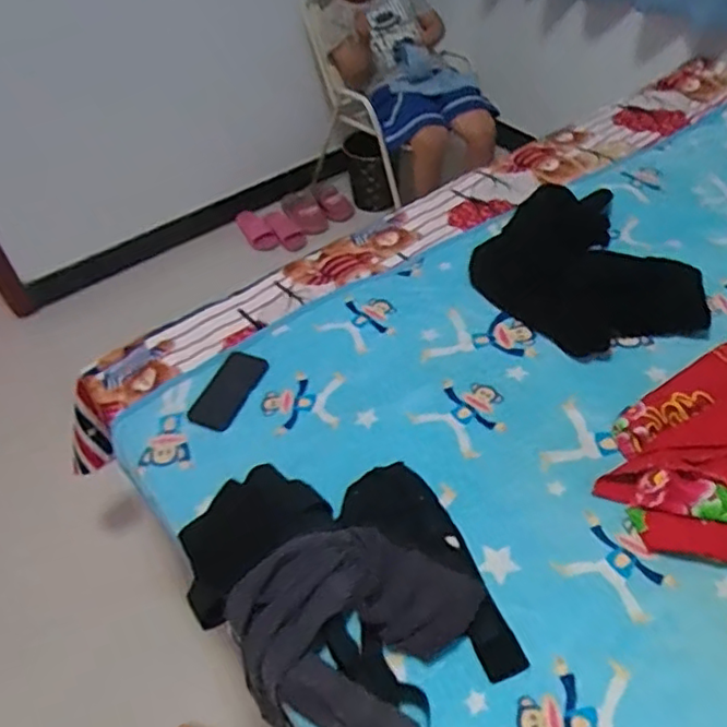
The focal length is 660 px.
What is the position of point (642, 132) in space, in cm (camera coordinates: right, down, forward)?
(73.9, -61.1, 175.6)

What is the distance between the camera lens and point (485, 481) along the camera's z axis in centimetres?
100.9

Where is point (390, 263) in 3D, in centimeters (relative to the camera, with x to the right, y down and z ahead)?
(5.8, -21.8, 144.8)

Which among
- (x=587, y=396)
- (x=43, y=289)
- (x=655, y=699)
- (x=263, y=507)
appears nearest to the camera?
(x=655, y=699)

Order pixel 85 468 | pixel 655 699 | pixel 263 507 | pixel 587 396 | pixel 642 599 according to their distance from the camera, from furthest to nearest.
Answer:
1. pixel 85 468
2. pixel 587 396
3. pixel 263 507
4. pixel 642 599
5. pixel 655 699

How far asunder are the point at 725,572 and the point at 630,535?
0.407 feet

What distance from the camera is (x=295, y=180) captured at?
110.71 inches

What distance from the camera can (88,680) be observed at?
6.763 feet

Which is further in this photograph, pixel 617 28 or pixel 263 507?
pixel 617 28

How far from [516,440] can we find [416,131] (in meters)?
1.470

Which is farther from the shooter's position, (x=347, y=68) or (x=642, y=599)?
(x=347, y=68)

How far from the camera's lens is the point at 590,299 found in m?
1.290

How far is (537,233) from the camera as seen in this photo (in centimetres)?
139.4

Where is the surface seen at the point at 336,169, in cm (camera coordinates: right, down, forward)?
(-11.3, -81.8, 280.0)

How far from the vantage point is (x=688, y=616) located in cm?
84.8

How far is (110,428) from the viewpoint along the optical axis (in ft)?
4.112

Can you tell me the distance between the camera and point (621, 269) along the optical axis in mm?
1299

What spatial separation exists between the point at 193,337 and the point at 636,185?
41.94 inches

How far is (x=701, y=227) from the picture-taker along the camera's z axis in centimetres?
140.1

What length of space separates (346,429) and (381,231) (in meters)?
0.621

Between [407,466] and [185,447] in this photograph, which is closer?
[407,466]

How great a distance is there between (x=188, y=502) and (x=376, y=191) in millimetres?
1839

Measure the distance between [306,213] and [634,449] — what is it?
1.994 metres
